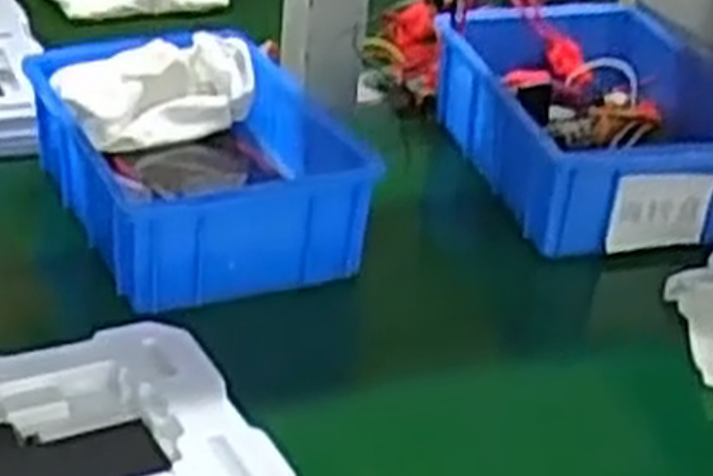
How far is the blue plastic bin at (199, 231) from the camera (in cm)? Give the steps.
Opposite edges: (41, 162), (382, 162)
Actual size ≈ 17.9 cm
Size in pixels = 382 − 41 = 341 px
Focal length ≈ 1320 px
Depth = focal length × actual size ÷ size in pixels = 1320 × 17.9 ÷ 341 = 69.3 cm
